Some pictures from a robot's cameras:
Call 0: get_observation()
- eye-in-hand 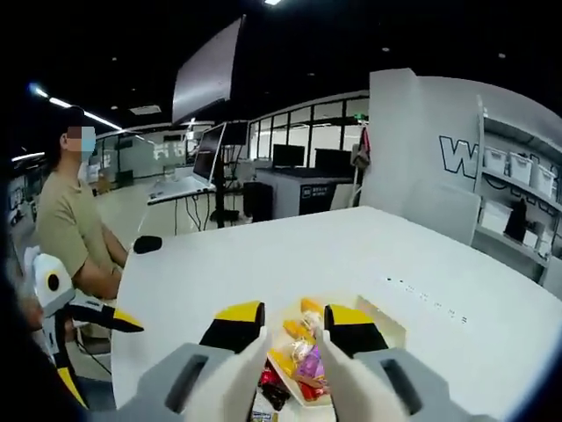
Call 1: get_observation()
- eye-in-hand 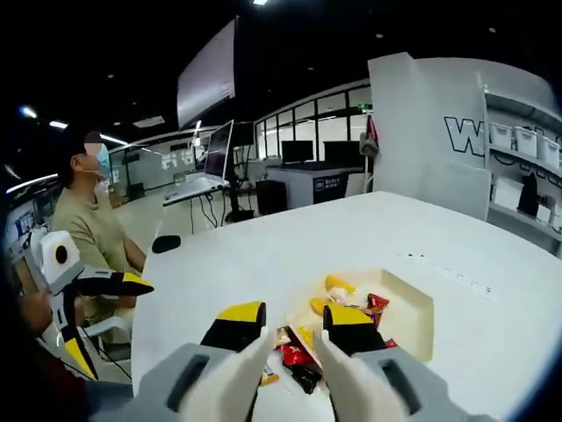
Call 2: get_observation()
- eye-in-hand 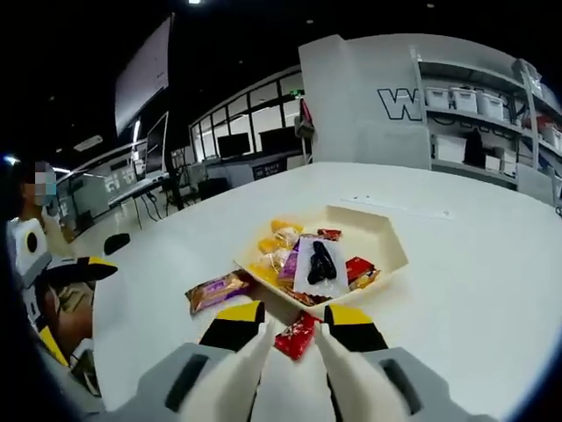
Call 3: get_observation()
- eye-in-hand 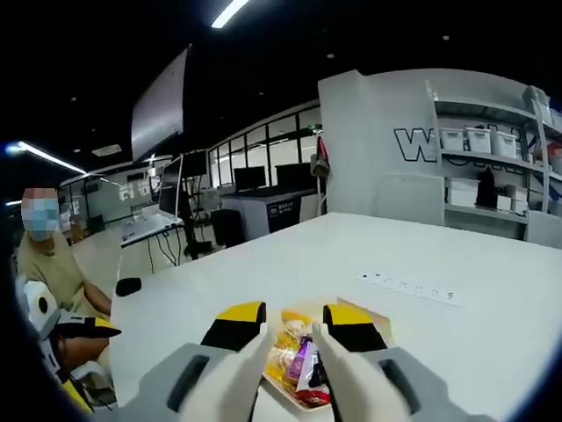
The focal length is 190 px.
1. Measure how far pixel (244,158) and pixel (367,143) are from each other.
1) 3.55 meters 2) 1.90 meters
1
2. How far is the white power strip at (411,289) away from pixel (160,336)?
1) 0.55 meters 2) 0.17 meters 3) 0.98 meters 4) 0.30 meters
1
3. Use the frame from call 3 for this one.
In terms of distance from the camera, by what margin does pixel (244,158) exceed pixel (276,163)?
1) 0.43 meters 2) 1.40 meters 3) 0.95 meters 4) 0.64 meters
4
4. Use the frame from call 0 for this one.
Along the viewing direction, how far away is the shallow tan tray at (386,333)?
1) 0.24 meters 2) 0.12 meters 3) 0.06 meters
1
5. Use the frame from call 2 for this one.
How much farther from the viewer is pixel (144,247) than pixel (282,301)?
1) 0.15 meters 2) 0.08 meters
1
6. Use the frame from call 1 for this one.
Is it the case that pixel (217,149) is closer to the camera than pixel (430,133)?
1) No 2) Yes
2
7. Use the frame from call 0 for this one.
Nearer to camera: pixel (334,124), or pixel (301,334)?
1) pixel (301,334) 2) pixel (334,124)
1
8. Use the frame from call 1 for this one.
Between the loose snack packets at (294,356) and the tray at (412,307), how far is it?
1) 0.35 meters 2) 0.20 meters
2
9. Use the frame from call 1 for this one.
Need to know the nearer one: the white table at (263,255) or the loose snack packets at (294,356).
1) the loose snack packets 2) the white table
1
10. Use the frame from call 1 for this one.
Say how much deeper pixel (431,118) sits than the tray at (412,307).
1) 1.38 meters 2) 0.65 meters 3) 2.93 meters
1
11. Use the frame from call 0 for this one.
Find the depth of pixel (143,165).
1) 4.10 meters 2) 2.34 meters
1
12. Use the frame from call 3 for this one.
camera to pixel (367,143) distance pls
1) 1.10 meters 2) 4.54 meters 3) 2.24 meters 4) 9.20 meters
3
